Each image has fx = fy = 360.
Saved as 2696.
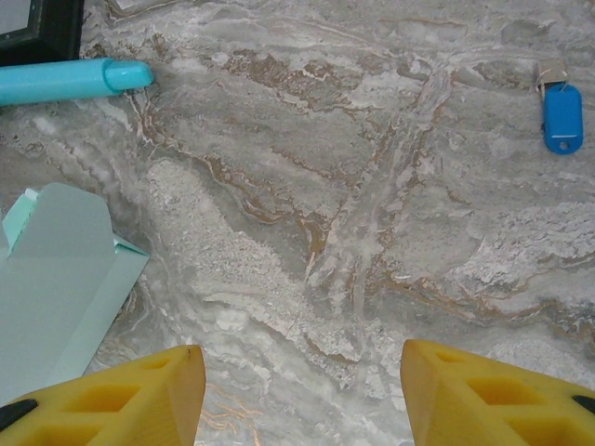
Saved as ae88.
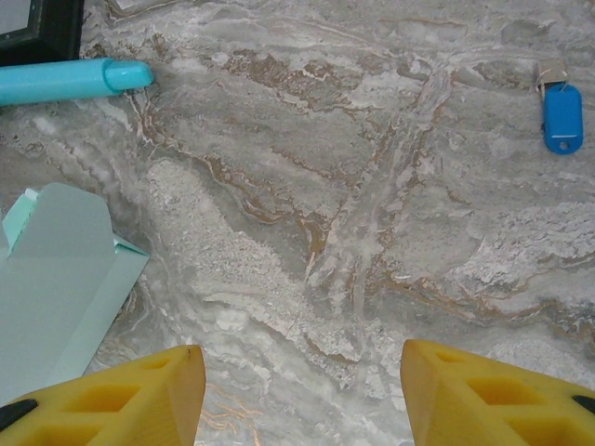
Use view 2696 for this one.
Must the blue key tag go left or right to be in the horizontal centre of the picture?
Left.
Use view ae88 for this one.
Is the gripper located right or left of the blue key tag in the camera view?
Left.
